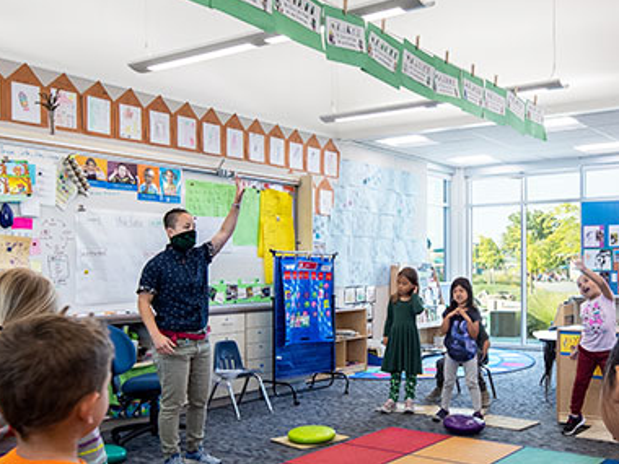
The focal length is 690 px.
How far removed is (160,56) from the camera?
5.90m

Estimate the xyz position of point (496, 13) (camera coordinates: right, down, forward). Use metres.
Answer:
(1.80, -2.09, 6.65)

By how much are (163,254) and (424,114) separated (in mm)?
5009

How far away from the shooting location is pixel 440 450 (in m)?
4.85

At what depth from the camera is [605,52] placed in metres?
6.71

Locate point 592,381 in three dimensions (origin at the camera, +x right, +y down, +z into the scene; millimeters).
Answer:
(2423, 1282, 5571)

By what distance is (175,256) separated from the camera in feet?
14.7

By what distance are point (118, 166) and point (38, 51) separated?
1.08 m

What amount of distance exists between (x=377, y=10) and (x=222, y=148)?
319 cm

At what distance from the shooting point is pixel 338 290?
8904 millimetres

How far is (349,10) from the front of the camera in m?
4.70

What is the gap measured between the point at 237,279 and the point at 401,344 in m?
2.14

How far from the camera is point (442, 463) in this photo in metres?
4.49

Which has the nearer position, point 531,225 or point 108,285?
point 108,285

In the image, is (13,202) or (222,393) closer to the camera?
(13,202)

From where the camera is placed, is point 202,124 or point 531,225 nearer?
point 202,124

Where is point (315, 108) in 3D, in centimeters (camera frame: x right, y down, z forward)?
(10, -143, 836)

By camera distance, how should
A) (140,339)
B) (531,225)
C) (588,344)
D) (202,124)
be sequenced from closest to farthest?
(588,344)
(140,339)
(202,124)
(531,225)

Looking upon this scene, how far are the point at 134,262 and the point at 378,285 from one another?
3985 millimetres

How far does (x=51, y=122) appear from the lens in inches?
244

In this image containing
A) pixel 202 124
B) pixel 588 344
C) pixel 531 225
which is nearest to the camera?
pixel 588 344

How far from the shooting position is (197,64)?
7.21m

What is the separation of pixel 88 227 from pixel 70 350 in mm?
5305
